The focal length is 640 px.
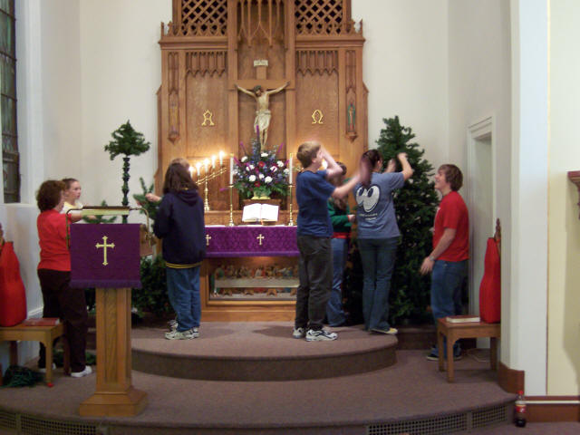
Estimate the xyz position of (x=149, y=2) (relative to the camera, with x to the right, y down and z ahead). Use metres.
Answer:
(-1.75, -2.67, 7.88)

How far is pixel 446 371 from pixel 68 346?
3.32 m

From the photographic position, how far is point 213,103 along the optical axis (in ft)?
26.0

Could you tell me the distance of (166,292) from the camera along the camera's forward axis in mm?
6699

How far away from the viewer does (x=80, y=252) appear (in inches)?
172

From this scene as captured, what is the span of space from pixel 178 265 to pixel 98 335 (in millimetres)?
1440

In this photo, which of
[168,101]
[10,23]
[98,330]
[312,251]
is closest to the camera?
[98,330]

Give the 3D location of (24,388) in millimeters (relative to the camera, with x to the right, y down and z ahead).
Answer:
(-2170, 1394, 5184)

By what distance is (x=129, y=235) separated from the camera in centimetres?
434

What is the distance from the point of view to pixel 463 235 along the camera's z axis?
5.78 meters

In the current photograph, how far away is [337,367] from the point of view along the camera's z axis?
543 cm

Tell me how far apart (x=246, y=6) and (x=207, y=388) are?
489 cm

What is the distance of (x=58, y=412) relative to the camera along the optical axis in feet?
14.8

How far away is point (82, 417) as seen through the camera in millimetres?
4395

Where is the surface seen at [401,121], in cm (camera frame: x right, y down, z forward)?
(137, -117, 779)

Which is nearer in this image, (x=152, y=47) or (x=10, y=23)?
(x=10, y=23)

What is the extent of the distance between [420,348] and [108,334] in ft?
10.8

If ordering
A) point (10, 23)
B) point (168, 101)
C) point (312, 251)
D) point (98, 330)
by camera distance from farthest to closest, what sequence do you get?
point (168, 101) → point (10, 23) → point (312, 251) → point (98, 330)

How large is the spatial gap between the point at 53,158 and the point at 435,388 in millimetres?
4676

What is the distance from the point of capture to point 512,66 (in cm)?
477

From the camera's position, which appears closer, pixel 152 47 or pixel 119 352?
pixel 119 352

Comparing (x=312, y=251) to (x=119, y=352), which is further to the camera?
(x=312, y=251)

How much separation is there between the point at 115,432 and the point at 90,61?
5087 mm
